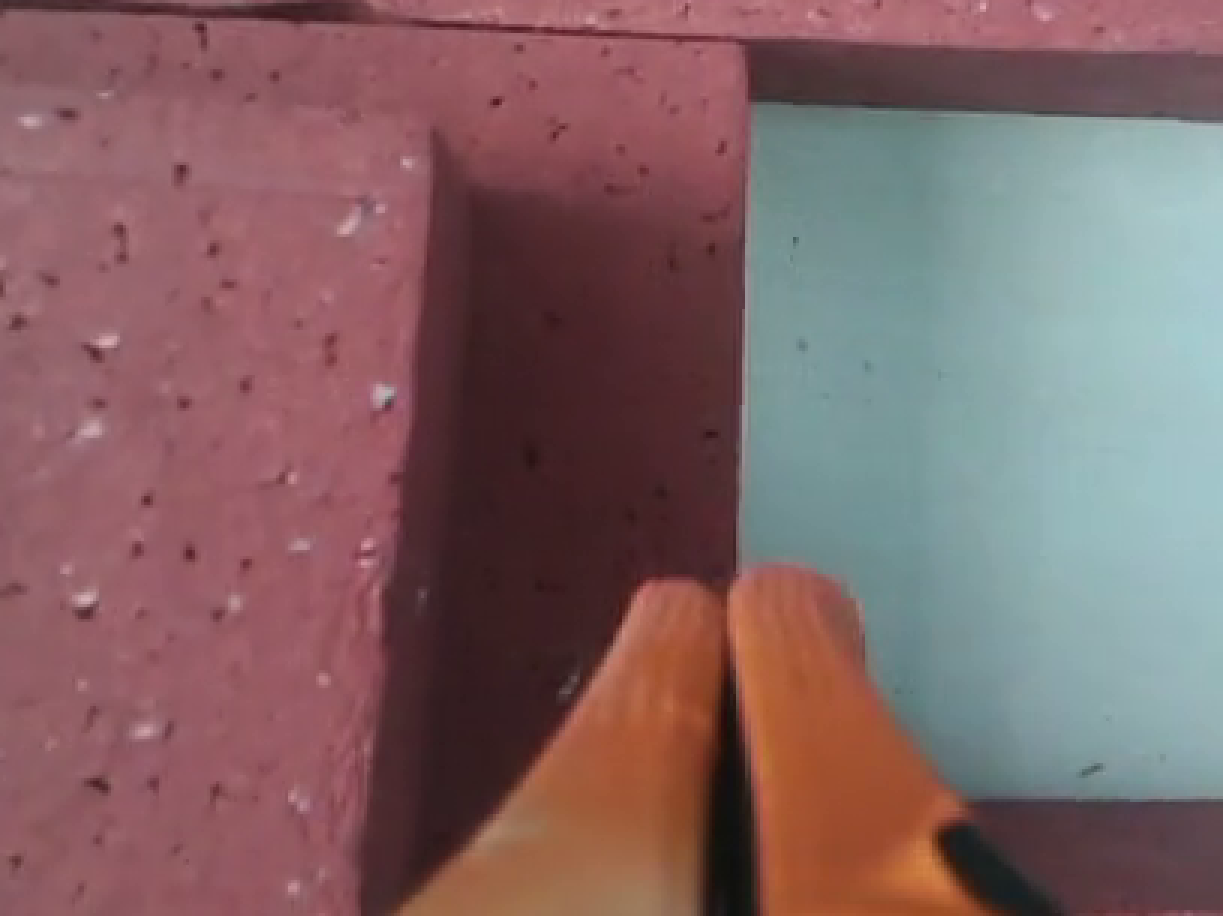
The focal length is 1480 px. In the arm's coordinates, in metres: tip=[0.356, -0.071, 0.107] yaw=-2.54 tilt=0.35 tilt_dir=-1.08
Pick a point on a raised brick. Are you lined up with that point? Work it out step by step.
Raised brick: at (88, 536)
Spot straight below the gripper: (701, 521)
Error right in the picture ≈ -0.062 m
Error up in the picture ≈ 0.007 m
Picture right, in the arm's axes = (cos(yaw), sin(yaw)) = (cos(-2.54), sin(-2.54)) = (-0.824, -0.566)
Picture up, in the arm's axes = (-sin(yaw), cos(yaw)) = (0.566, -0.824)
Move = error right × picture right + error up × picture up = -0.062 × (-0.824, -0.566) + 0.007 × (0.566, -0.824) = (0.055, 0.029) m
Goal = tip + move = (0.356, -0.071) + (0.055, 0.029) = (0.411, -0.042) m
Distance to move = √(0.055² + 0.029²) = 0.062 m
Lined up (within 0.02 m)? 0.062 ≥ 0.02, so no
